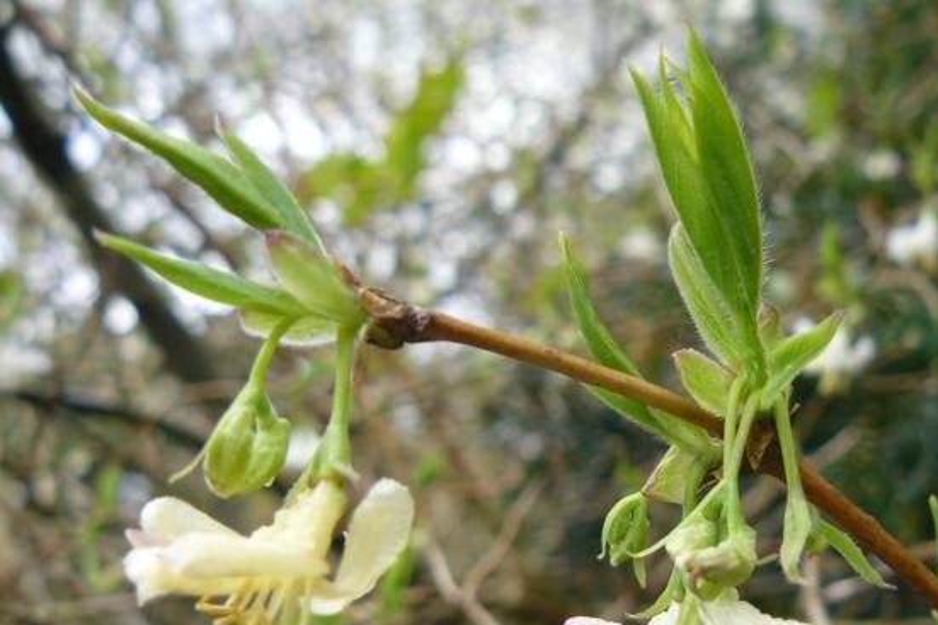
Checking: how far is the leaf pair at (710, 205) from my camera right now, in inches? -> Approximately 4 inches.
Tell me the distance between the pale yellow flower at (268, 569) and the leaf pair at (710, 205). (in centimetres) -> ~4 centimetres
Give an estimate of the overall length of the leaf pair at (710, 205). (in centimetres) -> 2 centimetres.
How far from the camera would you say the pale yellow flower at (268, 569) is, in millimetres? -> 104 millimetres from the camera.
